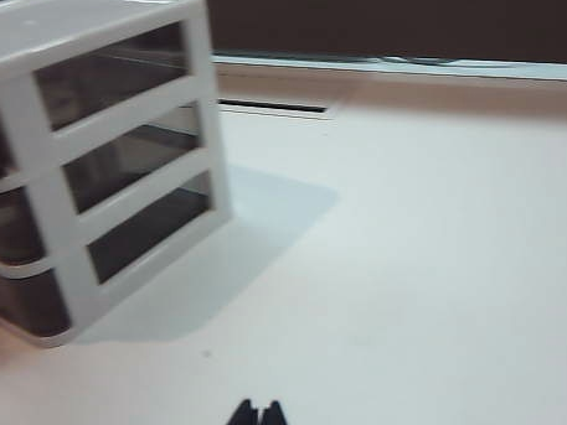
the surface at (472, 262)-the surface at (204, 414) closer to camera = surface at (204, 414)
range the surface at (263, 373) to the surface at (101, 161) (centimetres) = 15.0
the surface at (441, 84)/the surface at (108, 338) farther from lens = surface at (441, 84)
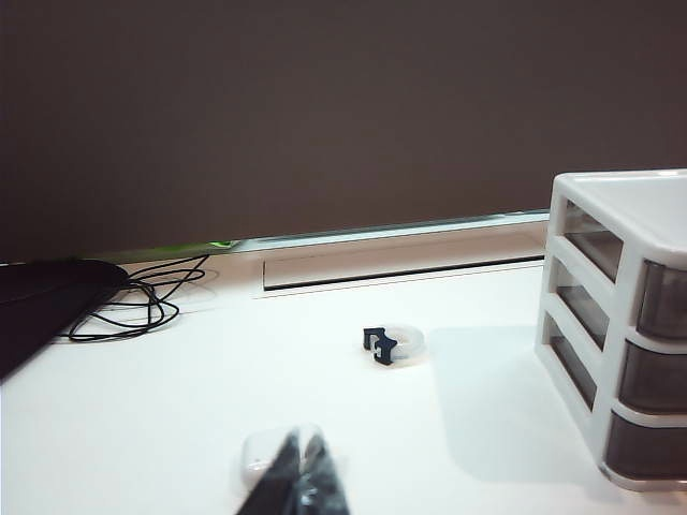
the surface at (451, 116)-the surface at (336, 299) closer to camera = surface at (336, 299)
range the surface at (590, 437) to the surface at (87, 207) (centimetres) = 61.2
the surface at (653, 35)/the surface at (139, 305) farther from lens = surface at (653, 35)
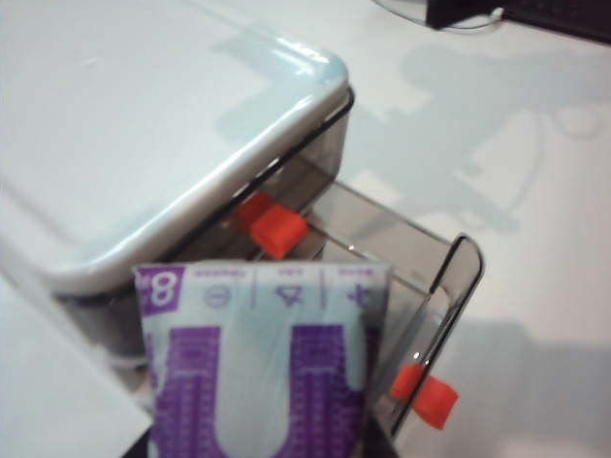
the surface at (62, 216)-the surface at (523, 394) closer to camera = surface at (62, 216)
range the surface at (196, 195) to the surface at (495, 112) (centimetres) = 37.5
the surface at (196, 195)/the surface at (316, 353) farther from lens = surface at (196, 195)
